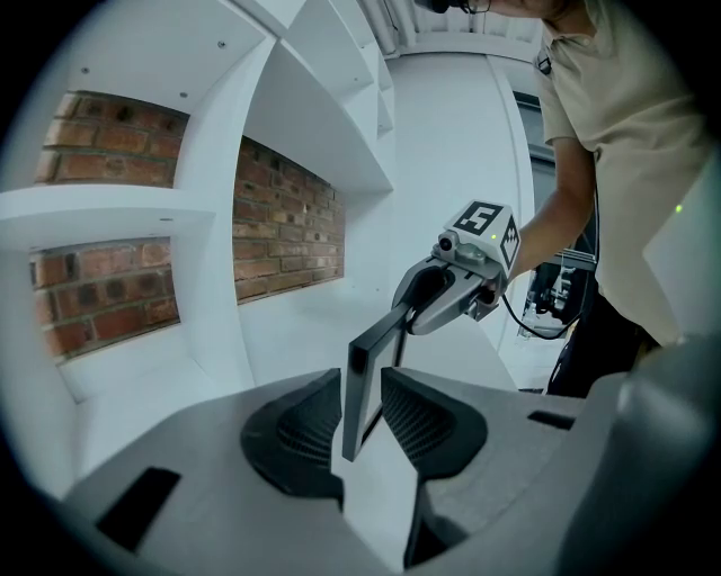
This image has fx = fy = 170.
**I want to know how far pixel (406,210) is from the camera.**
0.732 m from the camera.

**In terms of distance from the camera, by what margin does pixel (409,353) exceed pixel (434,258)?**
0.103 m farther.

**Is pixel (233,162) farther from the camera than pixel (264,210), or is it the other way around?**
Looks like pixel (264,210).

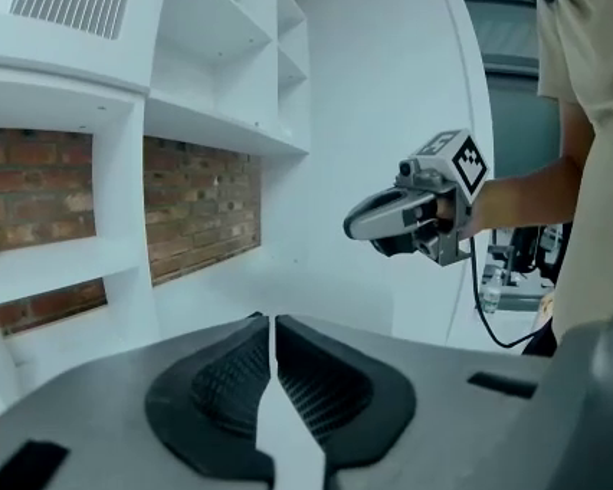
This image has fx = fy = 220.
**I want to know how far pixel (98,118) is from the camera.**
0.225 m from the camera.

**In terms of distance from the camera, by what margin does pixel (412,84) exceed pixel (169,79)?**
0.434 m farther.

**Is pixel (163,104) farther from the camera than pixel (409,282), or is it the other way around?**
Looks like pixel (409,282).

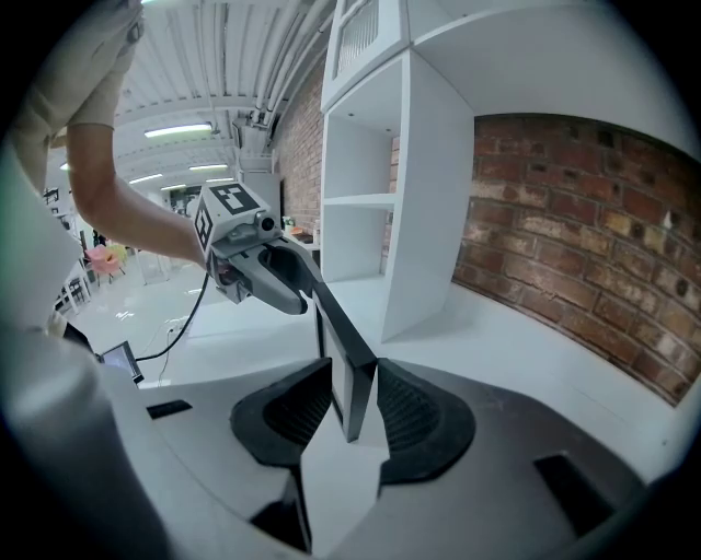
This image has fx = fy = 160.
**I want to know how far pixel (445,244) is from the camera.**
0.306 m from the camera.

**In terms of distance from the camera, by what margin does pixel (284,150) exceed pixel (352,306)?**
1.511 m farther.

